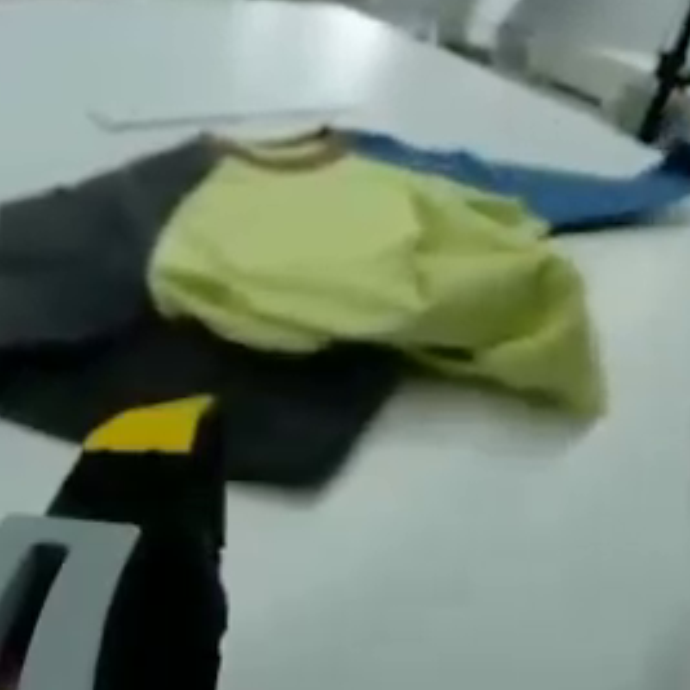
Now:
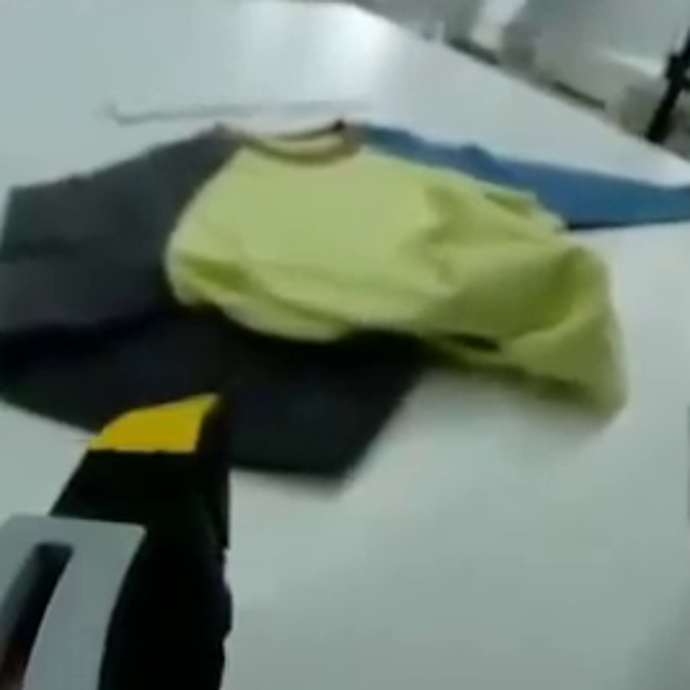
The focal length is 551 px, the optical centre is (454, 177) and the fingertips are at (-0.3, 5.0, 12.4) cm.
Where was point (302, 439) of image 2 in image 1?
[285, 450]
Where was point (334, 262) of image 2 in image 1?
[315, 273]
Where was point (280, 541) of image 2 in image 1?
[269, 549]
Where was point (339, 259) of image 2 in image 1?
[320, 270]
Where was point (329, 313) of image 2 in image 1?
[309, 326]
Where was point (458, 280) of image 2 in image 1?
[436, 291]
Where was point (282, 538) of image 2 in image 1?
[271, 546]
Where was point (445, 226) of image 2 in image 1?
[427, 235]
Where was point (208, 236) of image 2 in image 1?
[190, 248]
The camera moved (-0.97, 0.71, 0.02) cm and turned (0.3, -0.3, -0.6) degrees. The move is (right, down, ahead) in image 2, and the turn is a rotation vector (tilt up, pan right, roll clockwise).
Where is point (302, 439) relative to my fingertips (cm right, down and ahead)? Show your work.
In image 1: (285, 450)
Lens distortion: too large to triangulate
Depth by eye ≈ 19.1 cm
Right of the camera ≈ -5.9 cm
Down from the camera ≈ 10.2 cm
From the fingertips = (right, down, depth) - fingertips = (-5.9, 10.2, 19.1) - (-0.3, 5.0, 12.4) = (-5.6, 5.2, 6.7) cm
Between the fingers? no
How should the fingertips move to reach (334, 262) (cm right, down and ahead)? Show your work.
In image 1: (315, 273)
Lens distortion: too large to triangulate
Depth by eye ≈ 27.8 cm
Right of the camera ≈ -6.2 cm
Down from the camera ≈ 4.4 cm
From the fingertips = (right, down, depth) - fingertips = (-6.2, 4.4, 27.8) - (-0.3, 5.0, 12.4) = (-5.9, -0.6, 15.4) cm
Between the fingers? no
